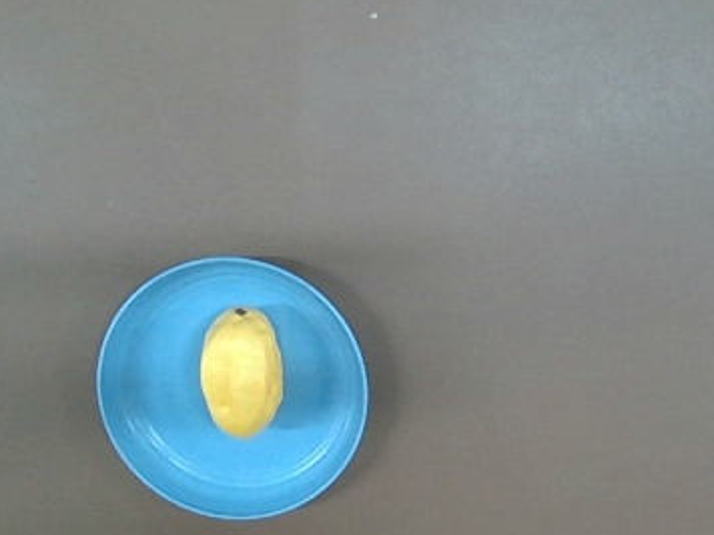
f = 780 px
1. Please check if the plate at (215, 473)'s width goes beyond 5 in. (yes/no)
Yes
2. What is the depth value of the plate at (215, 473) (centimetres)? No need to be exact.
59 cm
